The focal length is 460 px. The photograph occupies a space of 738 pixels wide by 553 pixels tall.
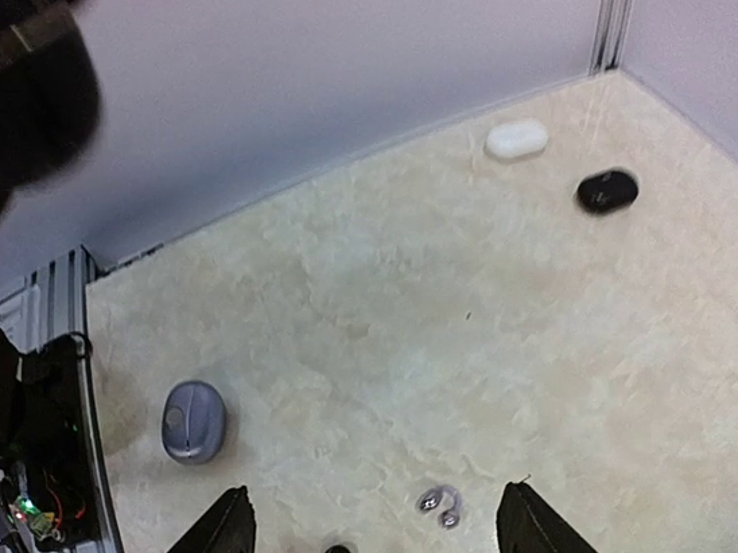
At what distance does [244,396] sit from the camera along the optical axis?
33.3 cm

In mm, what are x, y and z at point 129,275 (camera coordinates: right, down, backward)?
(-239, -1, -418)

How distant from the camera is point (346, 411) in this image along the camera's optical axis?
31.8 centimetres

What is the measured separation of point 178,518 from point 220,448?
64 millimetres

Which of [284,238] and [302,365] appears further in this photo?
[284,238]

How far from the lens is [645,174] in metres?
0.406

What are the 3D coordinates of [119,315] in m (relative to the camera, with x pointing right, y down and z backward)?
(-0.237, 0.037, -0.392)

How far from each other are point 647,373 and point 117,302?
0.468 m

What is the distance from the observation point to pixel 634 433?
0.274 m

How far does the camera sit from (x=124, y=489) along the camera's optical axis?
29.7cm

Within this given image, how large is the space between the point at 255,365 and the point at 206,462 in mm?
85

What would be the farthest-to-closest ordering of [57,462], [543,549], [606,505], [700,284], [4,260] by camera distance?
[4,260] > [700,284] > [57,462] > [606,505] > [543,549]

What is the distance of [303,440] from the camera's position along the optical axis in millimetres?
308

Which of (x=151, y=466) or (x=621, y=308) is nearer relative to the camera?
(x=151, y=466)

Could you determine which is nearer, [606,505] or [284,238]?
[606,505]

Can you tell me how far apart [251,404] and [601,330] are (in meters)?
0.273

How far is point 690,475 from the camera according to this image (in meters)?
0.249

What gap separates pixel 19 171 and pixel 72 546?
34.8cm

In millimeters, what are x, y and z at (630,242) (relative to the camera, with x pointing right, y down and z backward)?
(233, -30, -363)

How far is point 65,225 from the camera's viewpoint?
42.8cm

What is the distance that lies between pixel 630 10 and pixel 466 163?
0.351 metres

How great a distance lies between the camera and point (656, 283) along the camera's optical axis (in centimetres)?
33.8

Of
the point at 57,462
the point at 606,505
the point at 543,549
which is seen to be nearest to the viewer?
the point at 543,549
